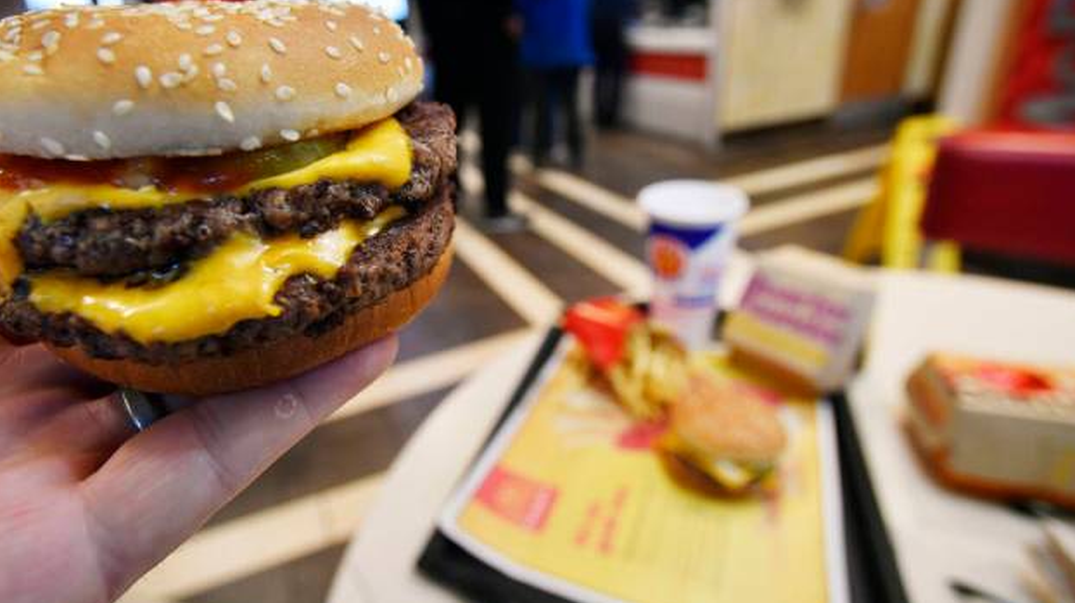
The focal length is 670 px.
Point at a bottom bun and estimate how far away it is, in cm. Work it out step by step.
Position in the image: (270, 353)
Edge pixels: (59, 356), (439, 287)
Span in pixels = sqrt((439 - 59)^2 + (356 - 287)^2) = 386 px
Actual span: about 8.9 cm
Distance from the camera = focal length * actual span / span in pixels = 670 * 8.9 / 386 = 15.4 cm
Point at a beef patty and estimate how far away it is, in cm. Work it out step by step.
Position in the image: (232, 211)
Edge pixels: (25, 260), (453, 163)
Span in pixels = sqrt((453 - 25)^2 + (260 - 163)^2) = 439 px
Actual span: about 9.4 cm
Distance from the camera = focal length * actual span / span in pixels = 670 * 9.4 / 439 = 14.3 cm
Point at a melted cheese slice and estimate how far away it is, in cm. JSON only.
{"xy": [61, 201], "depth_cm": 14.2}
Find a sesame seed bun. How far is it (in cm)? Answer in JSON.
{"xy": [177, 78], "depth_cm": 13.7}
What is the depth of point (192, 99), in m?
0.138
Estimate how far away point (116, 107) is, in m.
0.136
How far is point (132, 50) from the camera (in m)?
0.138
